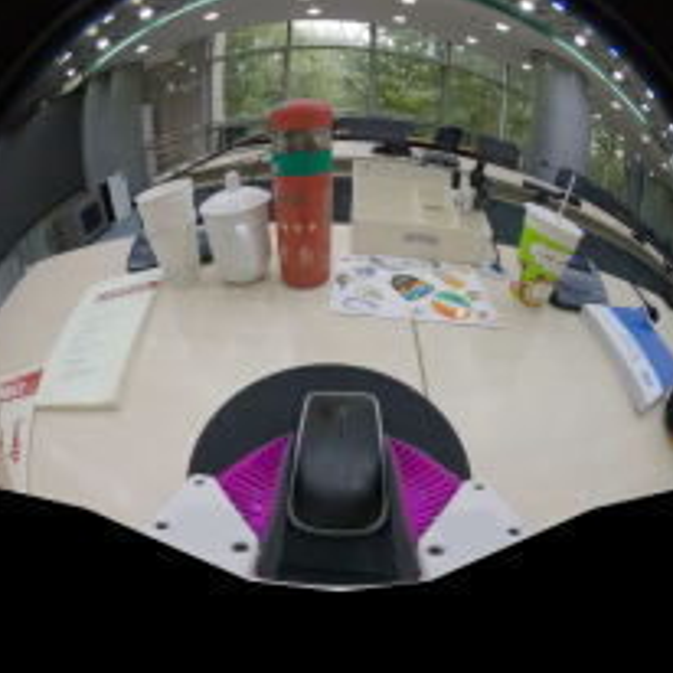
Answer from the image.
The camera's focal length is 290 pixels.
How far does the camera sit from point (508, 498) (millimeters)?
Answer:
Depth: 165 millimeters.
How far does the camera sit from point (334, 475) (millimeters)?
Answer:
Depth: 155 millimeters.
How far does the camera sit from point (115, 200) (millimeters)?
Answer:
Depth: 2730 millimeters.
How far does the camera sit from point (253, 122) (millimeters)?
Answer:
Depth: 3628 millimeters.
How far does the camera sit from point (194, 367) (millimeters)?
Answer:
Depth: 260 millimeters.
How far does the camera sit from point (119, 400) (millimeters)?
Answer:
Depth: 216 millimeters.
